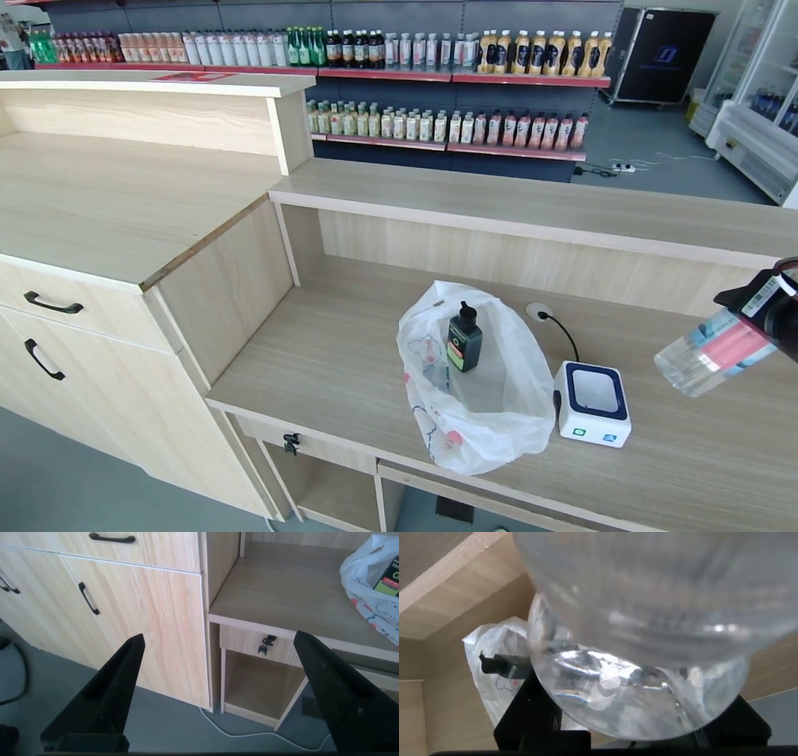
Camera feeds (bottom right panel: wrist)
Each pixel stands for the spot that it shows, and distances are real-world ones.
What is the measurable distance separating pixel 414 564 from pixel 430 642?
36.7 cm

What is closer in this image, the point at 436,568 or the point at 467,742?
the point at 436,568

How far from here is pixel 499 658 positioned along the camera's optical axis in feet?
1.377

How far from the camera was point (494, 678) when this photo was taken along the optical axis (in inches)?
19.79

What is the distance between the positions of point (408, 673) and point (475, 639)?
405mm

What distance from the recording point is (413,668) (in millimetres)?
632

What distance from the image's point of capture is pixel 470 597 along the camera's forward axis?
1.643 ft

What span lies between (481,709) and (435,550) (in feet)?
1.264

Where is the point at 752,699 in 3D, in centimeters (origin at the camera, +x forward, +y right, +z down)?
(34.4, 26.3, 9.6)

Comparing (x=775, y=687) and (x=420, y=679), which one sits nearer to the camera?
(x=775, y=687)

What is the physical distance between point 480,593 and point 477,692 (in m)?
0.259

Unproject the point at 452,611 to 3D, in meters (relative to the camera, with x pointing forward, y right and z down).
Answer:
(0.523, -0.378, -0.081)

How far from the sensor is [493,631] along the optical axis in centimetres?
41.5

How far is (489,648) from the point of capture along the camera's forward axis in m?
0.431

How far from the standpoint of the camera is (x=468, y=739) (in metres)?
0.524

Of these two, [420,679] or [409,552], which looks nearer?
[409,552]

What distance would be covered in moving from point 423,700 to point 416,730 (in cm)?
8.6

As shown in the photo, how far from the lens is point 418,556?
32.5cm

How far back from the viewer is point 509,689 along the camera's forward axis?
509 mm

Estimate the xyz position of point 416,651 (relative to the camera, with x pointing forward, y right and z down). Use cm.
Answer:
(60.8, -54.7, 2.4)

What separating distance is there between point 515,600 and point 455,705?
1.117 ft
